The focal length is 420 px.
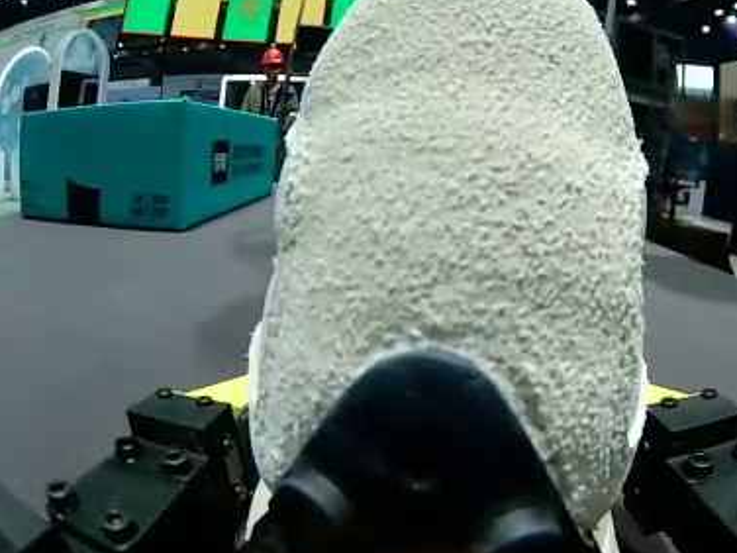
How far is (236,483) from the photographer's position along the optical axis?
7.7 cm

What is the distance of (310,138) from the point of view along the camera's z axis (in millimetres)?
65

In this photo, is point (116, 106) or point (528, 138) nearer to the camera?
point (528, 138)

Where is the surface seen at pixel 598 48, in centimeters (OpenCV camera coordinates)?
(4.0, -4.1, 5.8)

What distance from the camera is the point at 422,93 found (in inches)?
2.33

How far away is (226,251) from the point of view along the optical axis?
36.2cm

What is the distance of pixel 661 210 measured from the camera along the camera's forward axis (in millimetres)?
2412

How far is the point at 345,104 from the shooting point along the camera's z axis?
0.208 ft

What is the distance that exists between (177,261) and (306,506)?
0.318m

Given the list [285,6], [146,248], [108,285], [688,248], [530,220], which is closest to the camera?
[530,220]

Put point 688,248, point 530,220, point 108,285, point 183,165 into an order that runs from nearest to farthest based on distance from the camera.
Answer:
point 530,220, point 108,285, point 183,165, point 688,248

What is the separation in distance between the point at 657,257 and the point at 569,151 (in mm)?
484

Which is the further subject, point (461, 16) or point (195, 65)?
point (195, 65)

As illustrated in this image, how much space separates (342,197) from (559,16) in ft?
0.163

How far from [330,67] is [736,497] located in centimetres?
9.8

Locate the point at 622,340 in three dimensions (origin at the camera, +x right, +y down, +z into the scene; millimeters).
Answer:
(37, 11, 53)

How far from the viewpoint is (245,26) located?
457.4cm

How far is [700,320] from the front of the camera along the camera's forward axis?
22.4cm

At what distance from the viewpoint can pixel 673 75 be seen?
1990 mm

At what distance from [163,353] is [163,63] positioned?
5.875 m

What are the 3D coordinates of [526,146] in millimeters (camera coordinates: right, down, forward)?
(23, -19, 55)

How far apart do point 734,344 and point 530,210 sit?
24.7 centimetres

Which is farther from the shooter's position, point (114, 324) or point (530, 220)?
point (114, 324)
